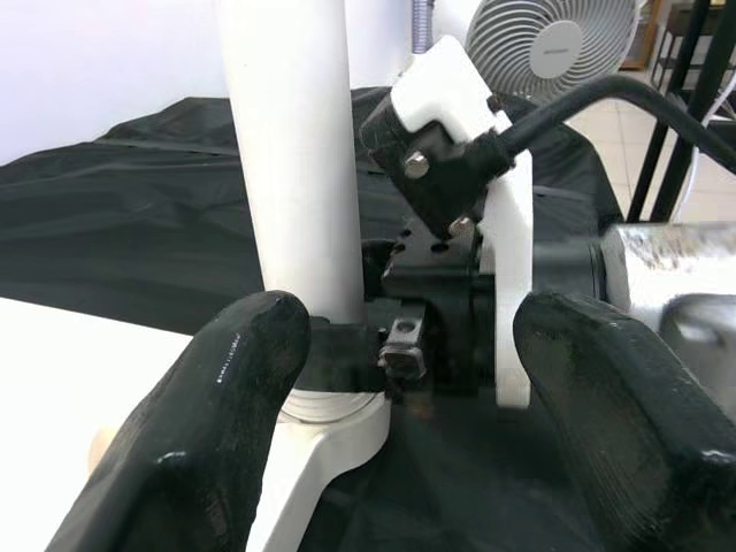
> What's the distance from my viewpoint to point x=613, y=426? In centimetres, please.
That's 6.6 centimetres.
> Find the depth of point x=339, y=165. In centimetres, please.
It's 14.3 centimetres away.
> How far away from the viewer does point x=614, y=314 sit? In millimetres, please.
Around 75 millimetres.
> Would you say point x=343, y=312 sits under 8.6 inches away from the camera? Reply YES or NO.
YES
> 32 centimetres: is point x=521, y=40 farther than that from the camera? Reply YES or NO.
YES
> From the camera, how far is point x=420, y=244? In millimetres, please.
Around 153 millimetres.
